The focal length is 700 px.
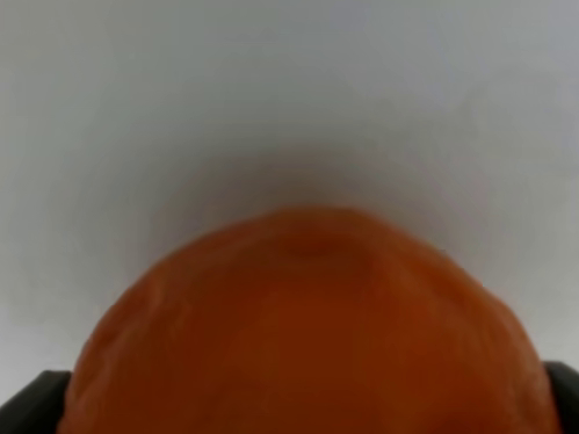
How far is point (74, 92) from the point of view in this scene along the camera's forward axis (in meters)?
0.14

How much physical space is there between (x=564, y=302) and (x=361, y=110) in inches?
2.45

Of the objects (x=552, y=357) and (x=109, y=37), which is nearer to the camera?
(x=109, y=37)

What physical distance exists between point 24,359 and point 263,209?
0.211ft

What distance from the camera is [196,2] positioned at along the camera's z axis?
0.14m

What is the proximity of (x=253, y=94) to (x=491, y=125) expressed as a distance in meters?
0.05

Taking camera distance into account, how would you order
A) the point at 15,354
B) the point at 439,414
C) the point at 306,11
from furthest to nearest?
1. the point at 15,354
2. the point at 306,11
3. the point at 439,414

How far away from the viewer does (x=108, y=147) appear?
147mm

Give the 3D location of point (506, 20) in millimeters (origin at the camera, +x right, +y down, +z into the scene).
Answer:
(42, -38, 139)

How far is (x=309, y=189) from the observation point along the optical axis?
149mm

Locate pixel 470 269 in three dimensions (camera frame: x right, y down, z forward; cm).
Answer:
(3.9, 1.1, 15.5)

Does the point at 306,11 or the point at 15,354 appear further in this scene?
the point at 15,354

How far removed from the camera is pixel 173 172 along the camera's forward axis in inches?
5.84

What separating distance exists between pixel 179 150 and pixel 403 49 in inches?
1.97

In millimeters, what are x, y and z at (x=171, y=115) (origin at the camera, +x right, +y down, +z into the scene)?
(-24, -21, 145)

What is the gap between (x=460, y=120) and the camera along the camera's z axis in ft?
0.48

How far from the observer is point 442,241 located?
0.15 meters

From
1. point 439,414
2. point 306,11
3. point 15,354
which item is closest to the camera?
point 439,414

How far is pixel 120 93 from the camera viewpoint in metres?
0.14

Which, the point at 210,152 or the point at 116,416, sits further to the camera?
the point at 210,152

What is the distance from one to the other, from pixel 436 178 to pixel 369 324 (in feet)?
0.22

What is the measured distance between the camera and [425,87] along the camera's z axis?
143mm
